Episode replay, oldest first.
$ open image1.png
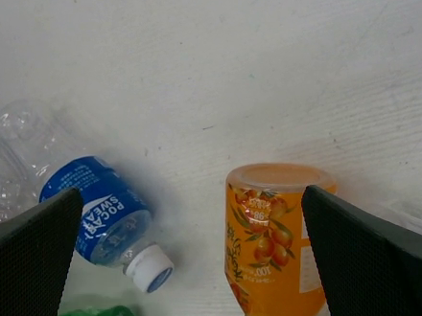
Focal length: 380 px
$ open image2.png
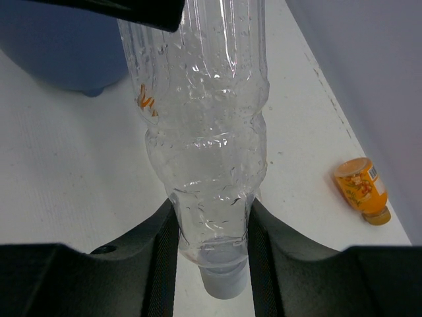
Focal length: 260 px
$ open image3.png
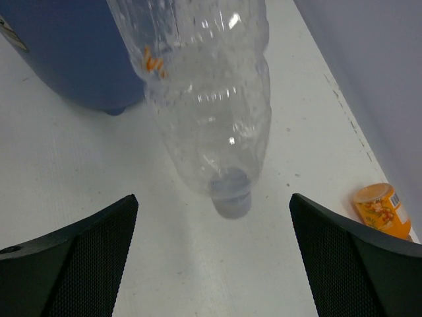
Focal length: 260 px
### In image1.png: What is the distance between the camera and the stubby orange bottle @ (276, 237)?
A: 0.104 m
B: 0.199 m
B

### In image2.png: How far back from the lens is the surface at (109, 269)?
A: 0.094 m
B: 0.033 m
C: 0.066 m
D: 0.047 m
D

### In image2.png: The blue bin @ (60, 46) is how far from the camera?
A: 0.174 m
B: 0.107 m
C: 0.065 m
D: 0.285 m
D

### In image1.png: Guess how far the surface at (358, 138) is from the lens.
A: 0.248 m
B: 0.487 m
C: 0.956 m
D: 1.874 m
A

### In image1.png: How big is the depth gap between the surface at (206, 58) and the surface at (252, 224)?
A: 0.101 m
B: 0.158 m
A

